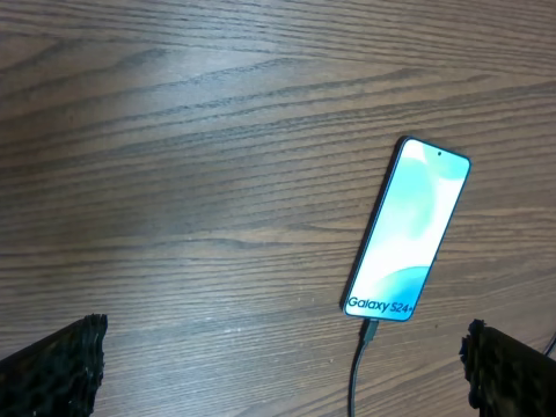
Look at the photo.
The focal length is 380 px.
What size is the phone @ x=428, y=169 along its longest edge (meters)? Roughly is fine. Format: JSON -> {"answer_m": 0.15}
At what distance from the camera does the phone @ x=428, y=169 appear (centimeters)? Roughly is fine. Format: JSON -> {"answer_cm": 31}
